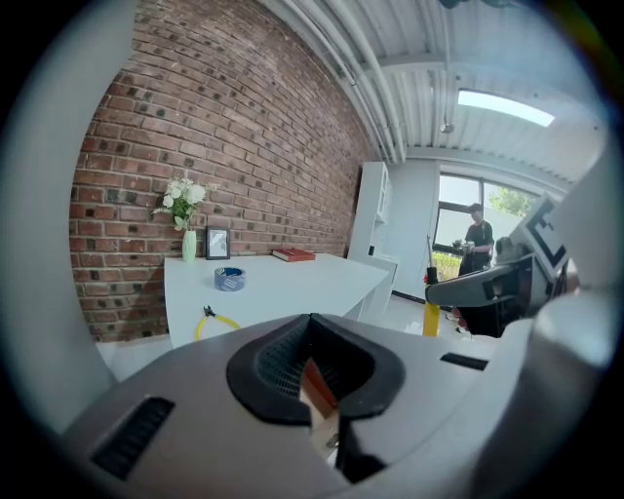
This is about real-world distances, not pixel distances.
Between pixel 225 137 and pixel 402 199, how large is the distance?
8.924 feet

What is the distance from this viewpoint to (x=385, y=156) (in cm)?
218.6

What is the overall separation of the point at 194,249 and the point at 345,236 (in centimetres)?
150.3

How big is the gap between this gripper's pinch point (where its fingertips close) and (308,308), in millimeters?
282

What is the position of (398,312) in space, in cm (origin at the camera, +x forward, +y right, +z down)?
(176.3, 122.5, 94.3)

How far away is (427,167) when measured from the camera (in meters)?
2.028

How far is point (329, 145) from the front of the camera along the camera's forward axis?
43.63 inches

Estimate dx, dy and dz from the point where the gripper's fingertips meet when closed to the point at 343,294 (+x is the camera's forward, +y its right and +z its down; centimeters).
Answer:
(38.7, 11.0, 12.4)

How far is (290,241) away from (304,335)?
0.930 metres

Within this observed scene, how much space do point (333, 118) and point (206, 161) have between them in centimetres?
117.6

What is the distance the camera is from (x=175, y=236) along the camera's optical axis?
475 millimetres

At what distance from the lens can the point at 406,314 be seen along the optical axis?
5.616ft

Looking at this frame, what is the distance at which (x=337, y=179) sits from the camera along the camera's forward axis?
132.1cm

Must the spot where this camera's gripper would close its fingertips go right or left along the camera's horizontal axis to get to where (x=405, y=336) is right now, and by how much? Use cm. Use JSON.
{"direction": "right", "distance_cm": 4.5}

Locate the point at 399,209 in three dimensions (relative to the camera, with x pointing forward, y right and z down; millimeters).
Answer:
(2349, 1584, -639)

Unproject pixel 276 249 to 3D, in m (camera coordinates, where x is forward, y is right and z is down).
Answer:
(0.907, -0.212, 0.032)

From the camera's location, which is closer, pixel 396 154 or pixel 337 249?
pixel 337 249

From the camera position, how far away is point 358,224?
1633 mm

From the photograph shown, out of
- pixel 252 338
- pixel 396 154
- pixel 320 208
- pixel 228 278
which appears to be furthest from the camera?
pixel 396 154

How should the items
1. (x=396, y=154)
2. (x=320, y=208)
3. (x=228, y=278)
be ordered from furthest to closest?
1. (x=396, y=154)
2. (x=320, y=208)
3. (x=228, y=278)

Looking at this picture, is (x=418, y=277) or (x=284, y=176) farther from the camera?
(x=418, y=277)

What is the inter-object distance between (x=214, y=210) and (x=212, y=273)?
30.2 cm

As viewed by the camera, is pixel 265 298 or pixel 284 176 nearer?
pixel 265 298

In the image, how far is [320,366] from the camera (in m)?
0.086

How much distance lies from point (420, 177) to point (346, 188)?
5.859 feet

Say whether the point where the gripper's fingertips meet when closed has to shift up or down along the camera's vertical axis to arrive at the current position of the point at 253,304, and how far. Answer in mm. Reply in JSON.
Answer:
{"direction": "down", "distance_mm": 94}

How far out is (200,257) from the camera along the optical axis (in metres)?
0.562
